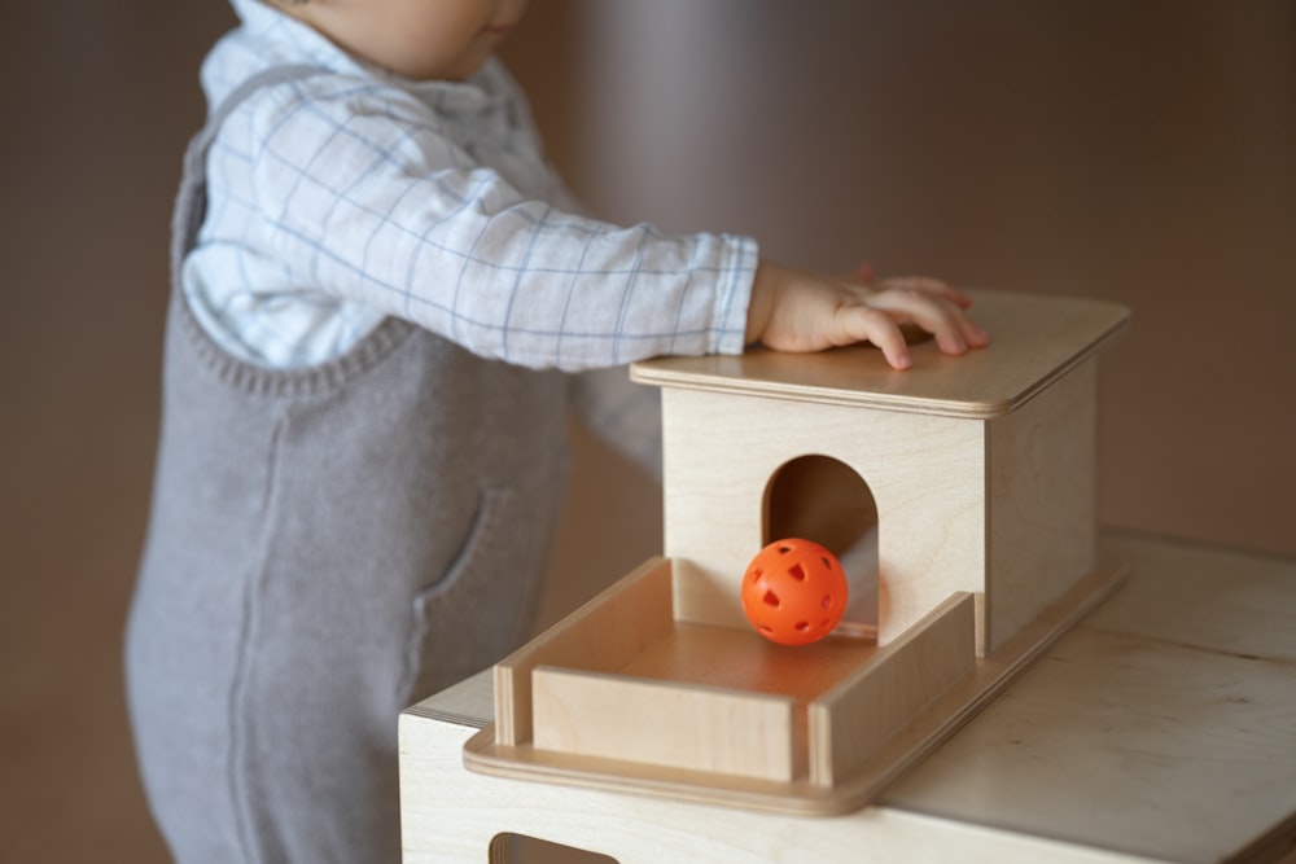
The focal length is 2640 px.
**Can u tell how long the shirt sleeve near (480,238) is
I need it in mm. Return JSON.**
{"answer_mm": 216}

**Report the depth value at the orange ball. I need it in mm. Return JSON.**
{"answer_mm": 1043}

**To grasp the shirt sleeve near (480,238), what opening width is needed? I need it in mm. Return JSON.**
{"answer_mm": 79}

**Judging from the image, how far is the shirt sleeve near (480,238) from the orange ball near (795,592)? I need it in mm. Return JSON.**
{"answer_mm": 193}

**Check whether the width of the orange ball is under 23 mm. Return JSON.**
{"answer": false}

